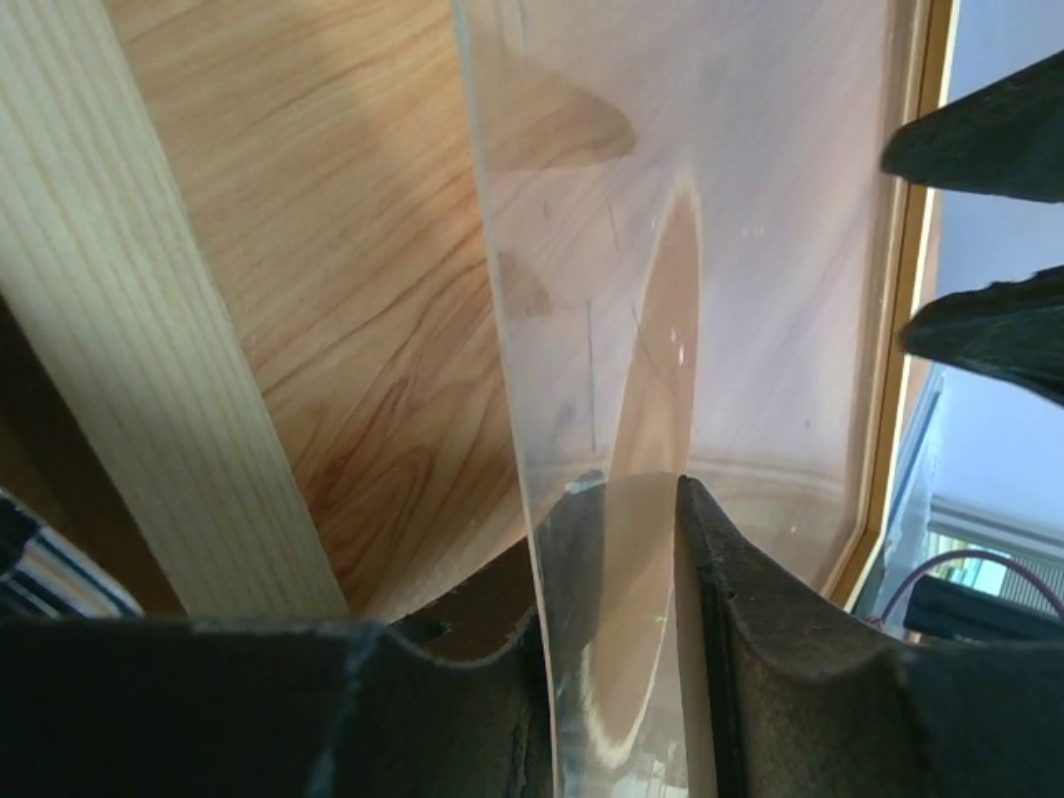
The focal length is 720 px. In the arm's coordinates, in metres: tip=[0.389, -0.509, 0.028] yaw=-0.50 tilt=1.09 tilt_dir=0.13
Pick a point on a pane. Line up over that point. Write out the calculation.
Pane: at (684, 120)
Where the gripper would land: (570, 469)
Error right in the picture: about 0.038 m
Error up in the picture: about 0.073 m
Picture right, in the arm's axes = (cos(yaw), sin(yaw)) = (cos(-0.50), sin(-0.50)) = (0.878, -0.479)
Picture up, in the arm's axes = (-sin(yaw), cos(yaw)) = (0.479, 0.878)
Move = error right * picture right + error up * picture up = 0.038 * (0.878, -0.479) + 0.073 * (0.479, 0.878) = (0.068, 0.046) m
Goal = tip + move = (0.389, -0.509) + (0.068, 0.046) = (0.457, -0.463) m
Length of the move = sqrt(0.068^2 + 0.046^2) = 0.082 m
Lined up to begin with (within 0.02 m)? 0.082 >= 0.02, so no
